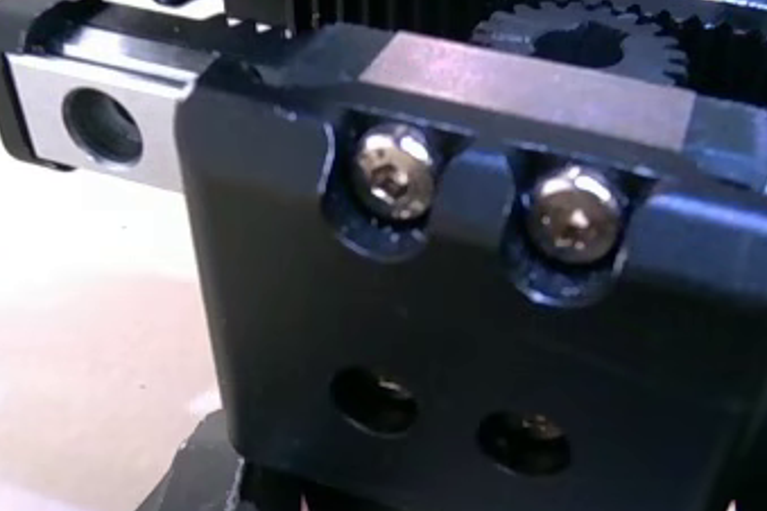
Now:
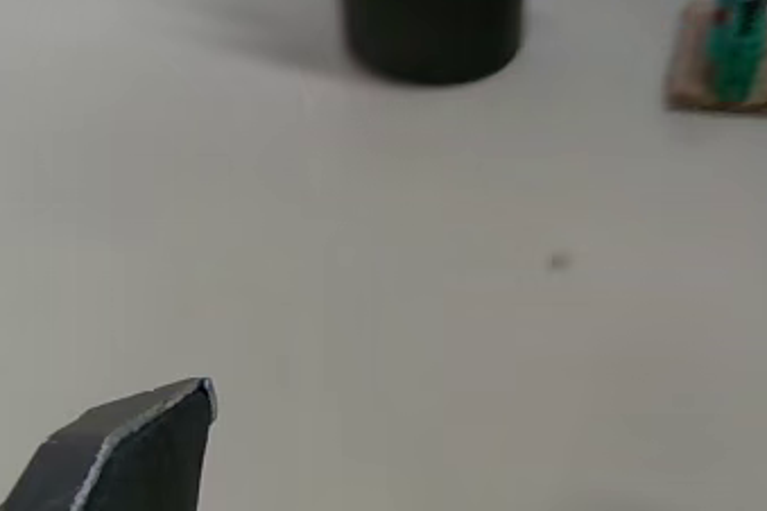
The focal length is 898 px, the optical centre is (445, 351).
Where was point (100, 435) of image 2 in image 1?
on the gripper
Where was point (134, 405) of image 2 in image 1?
on the gripper
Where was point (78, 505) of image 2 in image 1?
on the gripper
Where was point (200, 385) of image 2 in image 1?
on the gripper
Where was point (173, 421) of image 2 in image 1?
on the gripper
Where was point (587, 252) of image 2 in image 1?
out of view
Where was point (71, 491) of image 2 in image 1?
on the gripper
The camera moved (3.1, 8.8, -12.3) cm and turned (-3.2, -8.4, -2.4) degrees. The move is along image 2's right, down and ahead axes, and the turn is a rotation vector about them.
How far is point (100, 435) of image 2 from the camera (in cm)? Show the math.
Same point in image 1: it moves with the camera, so can't triangulate
Depth by eye ≈ 7.5 cm
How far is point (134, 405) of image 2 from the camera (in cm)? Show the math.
Same point in image 1: it moves with the camera, so can't triangulate
Depth by eye ≈ 8.6 cm
